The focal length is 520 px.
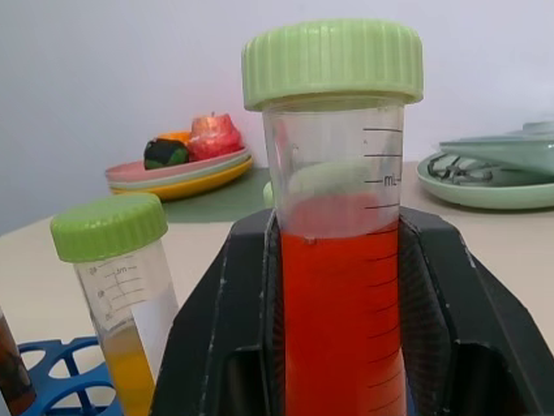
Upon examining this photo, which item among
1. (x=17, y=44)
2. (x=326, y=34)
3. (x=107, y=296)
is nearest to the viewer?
(x=326, y=34)

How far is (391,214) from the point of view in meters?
0.09

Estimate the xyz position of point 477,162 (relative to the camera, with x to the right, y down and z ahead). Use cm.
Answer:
(17.3, -3.9, 44.0)

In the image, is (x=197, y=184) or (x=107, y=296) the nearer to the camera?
(x=107, y=296)

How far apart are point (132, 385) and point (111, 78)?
0.74 metres

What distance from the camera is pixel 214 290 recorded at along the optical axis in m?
0.07

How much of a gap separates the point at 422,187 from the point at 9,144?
802 millimetres

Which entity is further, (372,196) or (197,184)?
(197,184)

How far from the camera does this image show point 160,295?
160mm

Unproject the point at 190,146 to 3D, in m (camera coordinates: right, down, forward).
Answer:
(-0.115, -0.082, 0.700)

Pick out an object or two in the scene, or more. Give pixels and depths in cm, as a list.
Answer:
- red tube [335, 290]: 8.9 cm

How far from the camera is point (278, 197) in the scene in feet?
0.31

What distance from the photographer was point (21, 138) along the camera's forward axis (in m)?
0.95

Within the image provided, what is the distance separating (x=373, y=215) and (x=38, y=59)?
917 millimetres

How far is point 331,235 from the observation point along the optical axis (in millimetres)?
88

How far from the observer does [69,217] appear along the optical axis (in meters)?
0.16

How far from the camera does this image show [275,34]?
0.255 ft

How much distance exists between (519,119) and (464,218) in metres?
0.21
